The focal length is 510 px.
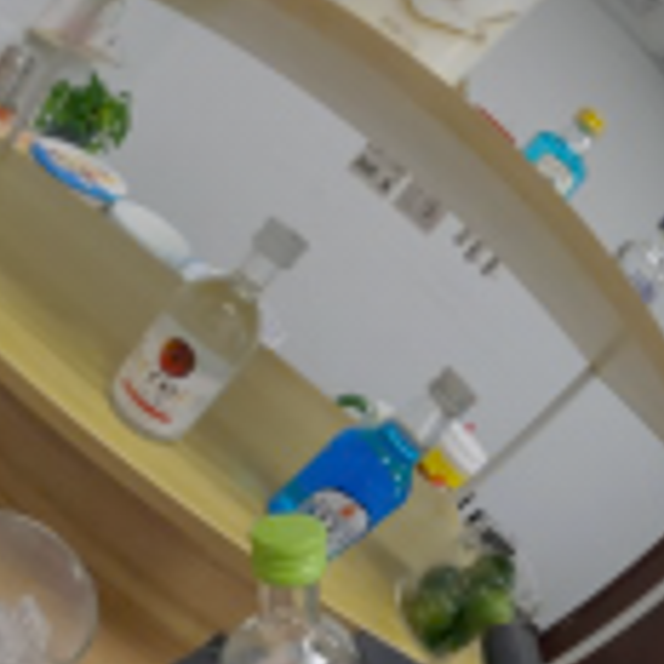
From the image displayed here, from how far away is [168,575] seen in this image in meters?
0.324

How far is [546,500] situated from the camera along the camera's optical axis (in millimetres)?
2216

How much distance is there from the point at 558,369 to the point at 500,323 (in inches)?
13.81

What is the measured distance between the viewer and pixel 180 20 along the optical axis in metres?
1.672

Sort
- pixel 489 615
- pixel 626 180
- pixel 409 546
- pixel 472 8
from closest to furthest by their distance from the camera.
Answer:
1. pixel 472 8
2. pixel 489 615
3. pixel 409 546
4. pixel 626 180

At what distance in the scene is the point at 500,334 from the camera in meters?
2.014

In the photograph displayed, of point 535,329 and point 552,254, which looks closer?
point 552,254

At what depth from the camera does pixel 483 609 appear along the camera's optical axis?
0.630 feet

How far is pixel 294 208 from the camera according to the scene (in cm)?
191.7

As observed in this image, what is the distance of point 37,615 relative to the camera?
0.160m

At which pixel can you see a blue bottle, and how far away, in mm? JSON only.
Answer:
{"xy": [357, 483], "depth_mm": 187}

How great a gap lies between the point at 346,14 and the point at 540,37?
212.5cm

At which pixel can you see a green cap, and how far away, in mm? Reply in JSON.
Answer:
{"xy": [289, 552], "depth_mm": 87}

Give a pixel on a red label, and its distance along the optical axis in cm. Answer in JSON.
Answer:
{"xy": [186, 357], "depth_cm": 17.5}

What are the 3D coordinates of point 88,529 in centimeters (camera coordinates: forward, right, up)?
(30.3, -17.1, -13.7)

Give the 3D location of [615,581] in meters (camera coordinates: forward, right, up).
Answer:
(2.322, 1.726, -1.372)

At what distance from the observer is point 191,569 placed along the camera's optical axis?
1.131 feet

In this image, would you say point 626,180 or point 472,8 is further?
point 626,180

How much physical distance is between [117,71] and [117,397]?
1.907 meters

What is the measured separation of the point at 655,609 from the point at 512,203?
113.06 inches
